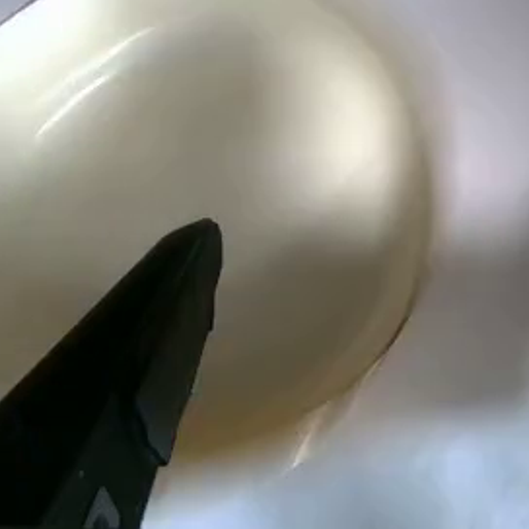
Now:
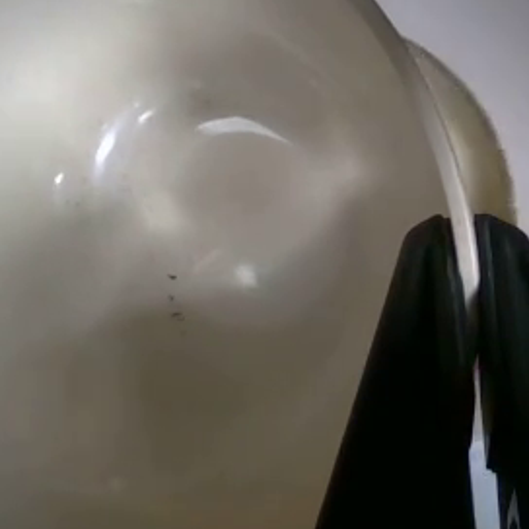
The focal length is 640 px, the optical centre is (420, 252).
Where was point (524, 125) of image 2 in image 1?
[479, 97]
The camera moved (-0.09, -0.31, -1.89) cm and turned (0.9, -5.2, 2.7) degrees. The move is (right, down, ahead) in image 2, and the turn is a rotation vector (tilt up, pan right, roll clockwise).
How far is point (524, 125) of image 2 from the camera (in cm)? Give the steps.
Same point in image 1: (479, 97)
Lens distortion: small
Without the rotation = (479, 97) rotated by (-0.9, 5.2, -2.7) degrees = (531, 102)
Disparity in y = 102 - 125 = -23 px
Pixels from centre = 102 - 252 = -150 px
Depth = (focal length * move down - pixels from centre * move ahead) / disparity = (640 * (-0.31) - (-150) * (-1.89)) / (-23) = (-198.4 - 283.5) / (-23) = -481.9 / (-23) = 21.0 cm
